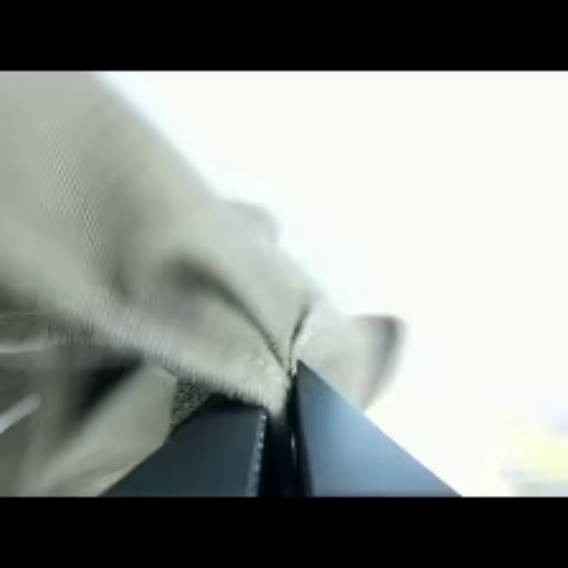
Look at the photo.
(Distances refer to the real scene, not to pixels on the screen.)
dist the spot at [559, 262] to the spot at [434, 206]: 0.09 m
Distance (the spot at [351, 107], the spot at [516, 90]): 0.11 m
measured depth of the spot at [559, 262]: 0.38 m
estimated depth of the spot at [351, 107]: 0.34 m
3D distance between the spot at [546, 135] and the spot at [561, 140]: 0.01 m
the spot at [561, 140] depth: 0.37 m
